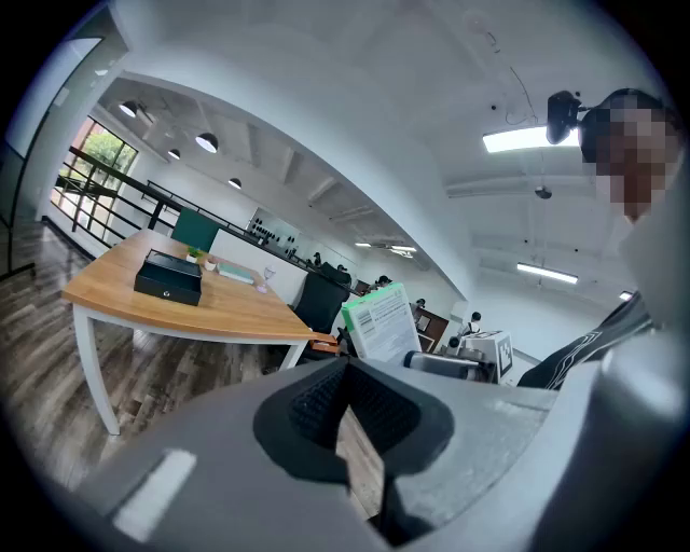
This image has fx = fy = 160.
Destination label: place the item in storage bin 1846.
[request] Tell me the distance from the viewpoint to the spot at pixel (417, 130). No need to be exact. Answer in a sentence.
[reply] Along the camera's viewing axis, the spot at pixel (417, 130) is 1.8 metres out.
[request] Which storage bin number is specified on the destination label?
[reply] The label specifies storage bin 1846.
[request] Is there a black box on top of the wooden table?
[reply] Yes, there is.
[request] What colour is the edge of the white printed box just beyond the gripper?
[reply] Green.
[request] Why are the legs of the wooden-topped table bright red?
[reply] They are white, not red.
